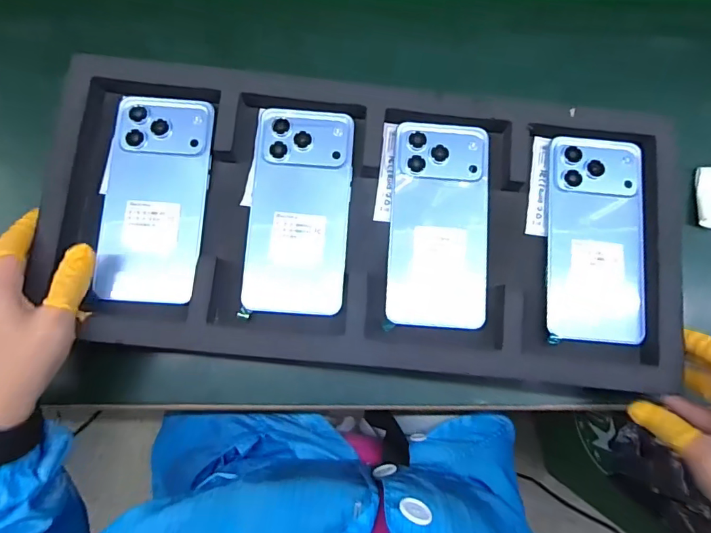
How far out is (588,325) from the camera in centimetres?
35.5

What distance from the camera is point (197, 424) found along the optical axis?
1.753 feet

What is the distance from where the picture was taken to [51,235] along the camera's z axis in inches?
13.32

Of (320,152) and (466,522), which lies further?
(320,152)

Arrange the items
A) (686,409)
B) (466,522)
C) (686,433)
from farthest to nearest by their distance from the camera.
(686,409)
(686,433)
(466,522)

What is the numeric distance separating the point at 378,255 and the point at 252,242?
98mm

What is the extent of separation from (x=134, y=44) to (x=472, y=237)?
35.1 centimetres

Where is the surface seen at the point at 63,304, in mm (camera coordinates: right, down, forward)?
(-195, 26, 309)

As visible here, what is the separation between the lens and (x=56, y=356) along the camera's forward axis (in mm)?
311

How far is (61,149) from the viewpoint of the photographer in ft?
1.146

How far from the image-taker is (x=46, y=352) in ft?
1.002

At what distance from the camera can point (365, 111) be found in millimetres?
368

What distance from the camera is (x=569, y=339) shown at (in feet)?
1.158

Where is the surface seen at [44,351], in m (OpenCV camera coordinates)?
(-0.204, 0.056, 0.305)

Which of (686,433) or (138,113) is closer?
(686,433)

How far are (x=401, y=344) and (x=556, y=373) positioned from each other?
11.9cm

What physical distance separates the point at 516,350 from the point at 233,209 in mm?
242

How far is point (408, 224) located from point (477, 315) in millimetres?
87

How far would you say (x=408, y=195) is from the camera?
1.206ft

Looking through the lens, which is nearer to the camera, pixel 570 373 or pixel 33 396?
pixel 33 396

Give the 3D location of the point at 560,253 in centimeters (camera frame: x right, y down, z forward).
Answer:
(16.0, -1.1, 36.3)

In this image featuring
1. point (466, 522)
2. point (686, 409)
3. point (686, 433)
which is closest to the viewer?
point (466, 522)

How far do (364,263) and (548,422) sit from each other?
2.863 ft
